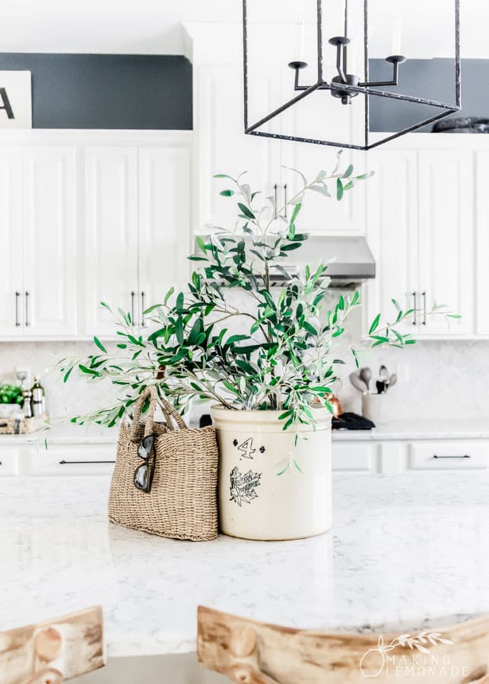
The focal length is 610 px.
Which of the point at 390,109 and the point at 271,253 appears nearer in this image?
the point at 271,253

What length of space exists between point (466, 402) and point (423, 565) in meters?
2.97

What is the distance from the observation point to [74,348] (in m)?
3.61

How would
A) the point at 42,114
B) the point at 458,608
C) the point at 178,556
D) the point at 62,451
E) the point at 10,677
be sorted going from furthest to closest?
the point at 42,114 → the point at 62,451 → the point at 178,556 → the point at 458,608 → the point at 10,677

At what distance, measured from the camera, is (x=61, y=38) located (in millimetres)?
3453

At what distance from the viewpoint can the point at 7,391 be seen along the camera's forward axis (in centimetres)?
330

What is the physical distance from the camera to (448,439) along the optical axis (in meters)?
3.09

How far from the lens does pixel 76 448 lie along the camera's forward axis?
2.96 metres

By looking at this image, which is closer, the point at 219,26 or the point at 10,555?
the point at 10,555

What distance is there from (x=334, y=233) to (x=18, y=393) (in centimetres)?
191

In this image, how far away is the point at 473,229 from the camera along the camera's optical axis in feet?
11.1

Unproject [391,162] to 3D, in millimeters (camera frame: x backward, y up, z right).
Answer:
(-3359, 984, 803)

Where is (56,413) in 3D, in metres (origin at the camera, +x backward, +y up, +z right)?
(-3.60, -0.42, -1.10)

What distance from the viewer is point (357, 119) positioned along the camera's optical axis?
3.26 metres

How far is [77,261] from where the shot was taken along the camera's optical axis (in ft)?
10.9

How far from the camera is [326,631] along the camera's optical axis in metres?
0.69

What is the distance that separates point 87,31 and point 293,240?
2.90 meters

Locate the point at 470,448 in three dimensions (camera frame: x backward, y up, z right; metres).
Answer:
(-3.07, -0.53, 1.13)

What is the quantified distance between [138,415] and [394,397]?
2823mm

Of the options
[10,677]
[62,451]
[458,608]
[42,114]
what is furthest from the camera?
[42,114]

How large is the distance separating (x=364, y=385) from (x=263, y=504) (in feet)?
8.21

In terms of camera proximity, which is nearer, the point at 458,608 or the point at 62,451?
the point at 458,608

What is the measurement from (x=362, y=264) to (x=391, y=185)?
534mm
